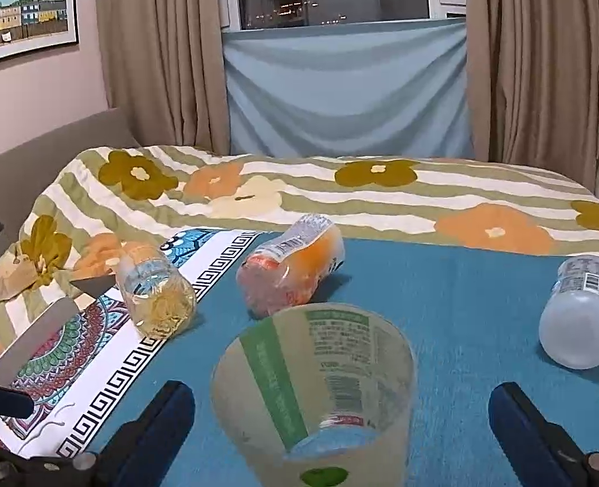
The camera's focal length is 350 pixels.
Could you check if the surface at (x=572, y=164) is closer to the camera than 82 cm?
no
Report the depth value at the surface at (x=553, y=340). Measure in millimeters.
Close to 183 mm.
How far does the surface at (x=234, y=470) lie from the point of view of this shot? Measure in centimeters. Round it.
Approximately 17 cm.
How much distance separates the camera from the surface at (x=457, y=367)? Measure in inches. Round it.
Roughly 8 in from the viewpoint.
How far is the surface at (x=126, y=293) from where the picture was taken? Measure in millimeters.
The depth is 266 mm.
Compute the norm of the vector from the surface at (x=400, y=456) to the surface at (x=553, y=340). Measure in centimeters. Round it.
About 17 cm.
